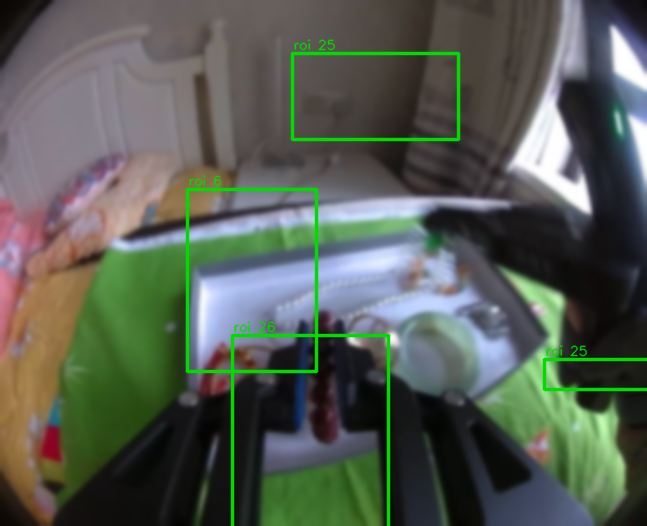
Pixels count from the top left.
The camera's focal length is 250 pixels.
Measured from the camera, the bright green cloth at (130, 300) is 7.9 in away.
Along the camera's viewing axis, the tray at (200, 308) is 7.4 in out.
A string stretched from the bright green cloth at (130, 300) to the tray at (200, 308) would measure 3.8 in.
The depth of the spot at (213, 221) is 12.0 in.
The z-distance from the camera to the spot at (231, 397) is 2.5 in.
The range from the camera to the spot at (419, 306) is 8.5 in.
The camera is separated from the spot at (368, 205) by 13.5 in.
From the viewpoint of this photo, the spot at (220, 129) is 28.9 in away.
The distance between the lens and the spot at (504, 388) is 6.0 in.
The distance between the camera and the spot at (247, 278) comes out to 8.6 in.
